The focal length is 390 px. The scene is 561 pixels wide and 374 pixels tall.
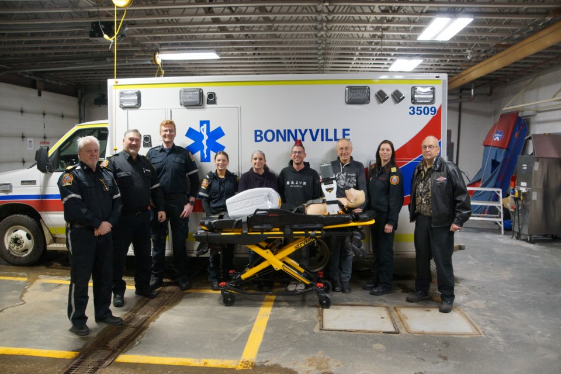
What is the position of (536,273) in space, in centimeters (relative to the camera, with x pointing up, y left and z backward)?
(-126, -372, -565)

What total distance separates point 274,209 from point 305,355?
1.36 meters

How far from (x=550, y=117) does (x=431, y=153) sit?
316 inches

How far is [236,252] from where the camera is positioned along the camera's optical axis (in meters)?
4.97

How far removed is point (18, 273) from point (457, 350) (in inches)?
221

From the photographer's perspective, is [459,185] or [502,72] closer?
[459,185]

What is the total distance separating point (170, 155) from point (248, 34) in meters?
4.79

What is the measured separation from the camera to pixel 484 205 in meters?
10.0

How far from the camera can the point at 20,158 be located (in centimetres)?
1151

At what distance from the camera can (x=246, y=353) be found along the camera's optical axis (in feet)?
10.7

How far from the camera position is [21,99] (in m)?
11.5

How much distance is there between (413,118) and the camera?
4.66m

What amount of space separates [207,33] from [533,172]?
704 cm

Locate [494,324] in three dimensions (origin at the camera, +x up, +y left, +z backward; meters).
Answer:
(-1.37, -2.14, -3.87)

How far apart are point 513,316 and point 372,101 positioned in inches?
110

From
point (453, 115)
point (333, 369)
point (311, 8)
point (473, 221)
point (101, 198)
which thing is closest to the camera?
point (333, 369)

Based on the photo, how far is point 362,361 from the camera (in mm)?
3131

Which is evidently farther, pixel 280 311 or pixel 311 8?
pixel 311 8

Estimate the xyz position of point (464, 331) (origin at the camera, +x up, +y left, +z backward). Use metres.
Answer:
(-1.36, -1.74, -3.67)

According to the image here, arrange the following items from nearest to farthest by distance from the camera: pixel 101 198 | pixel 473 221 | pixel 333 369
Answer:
1. pixel 333 369
2. pixel 101 198
3. pixel 473 221

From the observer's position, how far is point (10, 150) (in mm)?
11086

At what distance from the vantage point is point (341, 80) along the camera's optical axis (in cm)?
462

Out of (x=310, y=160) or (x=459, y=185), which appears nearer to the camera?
(x=459, y=185)
